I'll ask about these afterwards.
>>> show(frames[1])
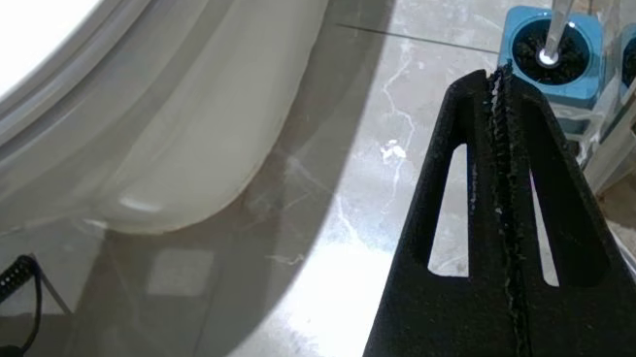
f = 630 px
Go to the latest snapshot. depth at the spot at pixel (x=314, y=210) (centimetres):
74.8
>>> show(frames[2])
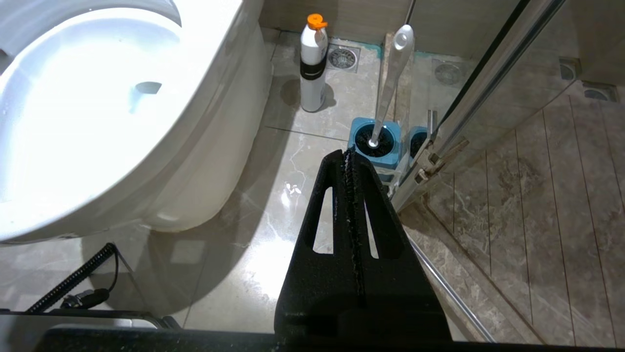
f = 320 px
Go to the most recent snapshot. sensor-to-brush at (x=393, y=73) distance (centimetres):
43.5
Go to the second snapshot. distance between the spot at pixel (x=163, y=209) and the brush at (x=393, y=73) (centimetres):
47.1
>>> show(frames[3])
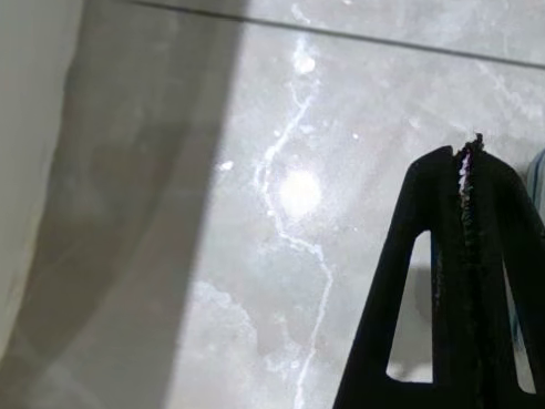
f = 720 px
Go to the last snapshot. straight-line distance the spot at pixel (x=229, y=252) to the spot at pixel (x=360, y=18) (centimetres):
13.5
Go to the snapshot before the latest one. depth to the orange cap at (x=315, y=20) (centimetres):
61.6
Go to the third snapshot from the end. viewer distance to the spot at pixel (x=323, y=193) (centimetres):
75.2
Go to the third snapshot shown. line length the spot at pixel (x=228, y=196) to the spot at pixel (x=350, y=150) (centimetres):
6.6
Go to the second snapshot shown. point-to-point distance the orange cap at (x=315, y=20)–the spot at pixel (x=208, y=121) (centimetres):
31.6
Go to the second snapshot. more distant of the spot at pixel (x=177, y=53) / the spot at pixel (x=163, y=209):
spot at pixel (x=163, y=209)
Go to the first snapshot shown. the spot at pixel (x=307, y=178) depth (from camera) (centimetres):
76.2
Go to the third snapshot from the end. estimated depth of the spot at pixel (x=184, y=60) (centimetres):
44.5
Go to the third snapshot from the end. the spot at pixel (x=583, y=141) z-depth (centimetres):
61.3
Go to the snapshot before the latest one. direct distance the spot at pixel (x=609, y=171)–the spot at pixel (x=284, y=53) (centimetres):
91.1
